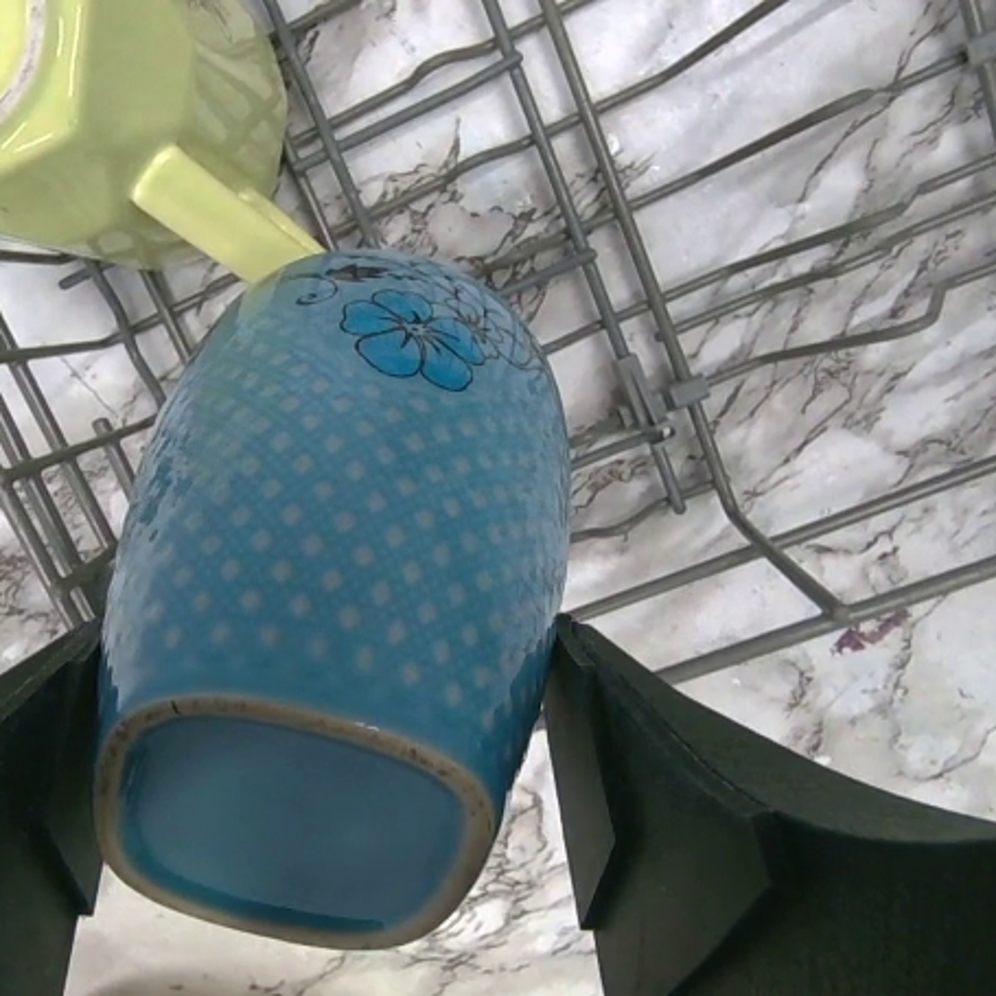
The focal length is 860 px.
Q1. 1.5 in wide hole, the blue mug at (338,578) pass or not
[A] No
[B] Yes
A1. A

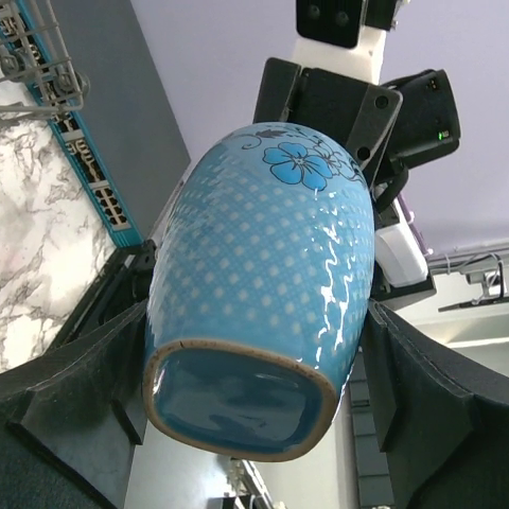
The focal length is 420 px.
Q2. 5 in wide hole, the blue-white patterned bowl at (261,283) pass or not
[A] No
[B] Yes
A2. B

